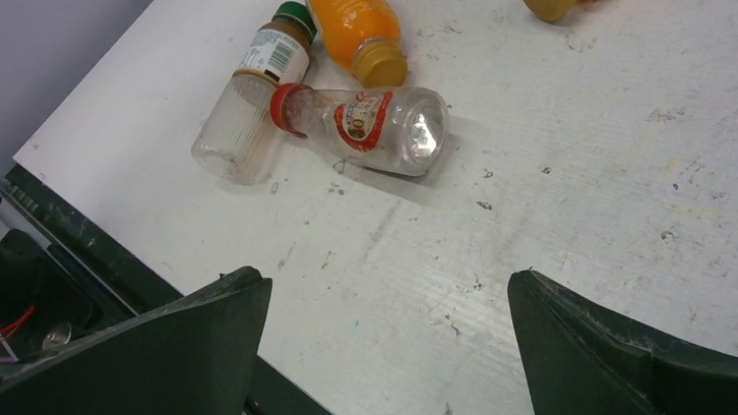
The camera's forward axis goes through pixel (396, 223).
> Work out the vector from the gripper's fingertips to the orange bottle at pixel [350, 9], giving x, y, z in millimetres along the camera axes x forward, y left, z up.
(189, 33, 183)
